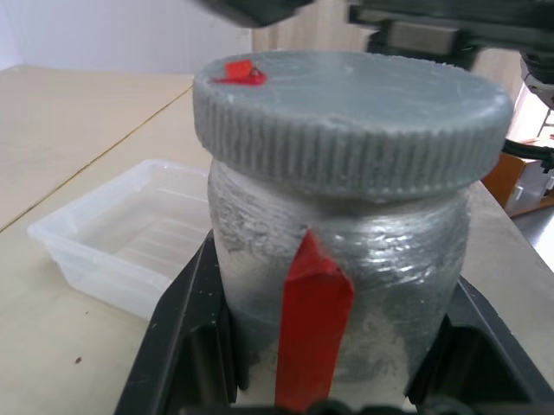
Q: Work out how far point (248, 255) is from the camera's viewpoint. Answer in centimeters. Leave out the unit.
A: 5.7
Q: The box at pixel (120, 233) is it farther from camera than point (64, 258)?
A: Yes
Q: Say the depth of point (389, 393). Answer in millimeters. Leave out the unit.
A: 64
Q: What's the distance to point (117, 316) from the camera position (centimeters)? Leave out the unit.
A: 17.0
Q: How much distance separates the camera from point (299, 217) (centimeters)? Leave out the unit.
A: 5.4
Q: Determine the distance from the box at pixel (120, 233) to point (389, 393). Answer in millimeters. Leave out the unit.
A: 201
